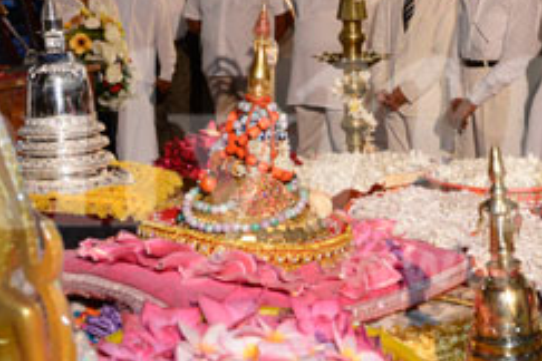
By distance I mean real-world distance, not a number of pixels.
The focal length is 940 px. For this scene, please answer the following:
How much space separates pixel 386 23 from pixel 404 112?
703 mm

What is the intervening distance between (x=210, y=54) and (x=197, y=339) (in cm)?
567

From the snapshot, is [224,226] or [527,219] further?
[527,219]

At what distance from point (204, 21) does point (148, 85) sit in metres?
0.62

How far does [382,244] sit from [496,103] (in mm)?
3043

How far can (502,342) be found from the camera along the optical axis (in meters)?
1.52

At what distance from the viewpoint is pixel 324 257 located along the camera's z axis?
2.07m

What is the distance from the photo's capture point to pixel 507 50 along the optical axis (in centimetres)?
504

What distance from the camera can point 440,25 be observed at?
5.35 metres

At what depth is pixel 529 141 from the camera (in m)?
5.97

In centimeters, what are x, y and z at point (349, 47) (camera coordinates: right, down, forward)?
(29, -49, 350)

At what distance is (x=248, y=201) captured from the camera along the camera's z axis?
86.0 inches

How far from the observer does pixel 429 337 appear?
1.82 meters

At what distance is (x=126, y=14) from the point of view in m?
7.03

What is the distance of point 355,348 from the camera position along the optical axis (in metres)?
1.42

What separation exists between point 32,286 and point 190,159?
6.73 feet

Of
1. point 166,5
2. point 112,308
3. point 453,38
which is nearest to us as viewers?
point 112,308

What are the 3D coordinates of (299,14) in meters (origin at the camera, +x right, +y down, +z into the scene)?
(0.21, -1.16, 6.67)

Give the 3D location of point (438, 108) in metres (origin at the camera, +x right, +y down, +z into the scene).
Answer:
(0.95, -0.41, 5.28)

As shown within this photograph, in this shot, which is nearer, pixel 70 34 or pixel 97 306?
pixel 97 306

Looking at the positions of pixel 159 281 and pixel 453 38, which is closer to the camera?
pixel 159 281

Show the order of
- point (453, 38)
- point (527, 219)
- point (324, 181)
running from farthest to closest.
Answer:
point (453, 38)
point (324, 181)
point (527, 219)

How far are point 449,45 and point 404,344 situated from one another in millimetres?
3931
